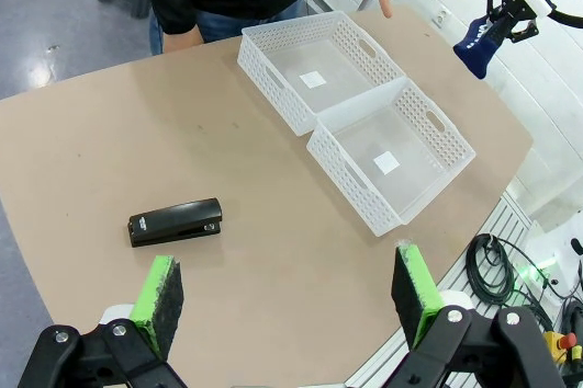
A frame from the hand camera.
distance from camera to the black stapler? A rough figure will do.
47 centimeters

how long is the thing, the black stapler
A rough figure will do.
12 centimeters

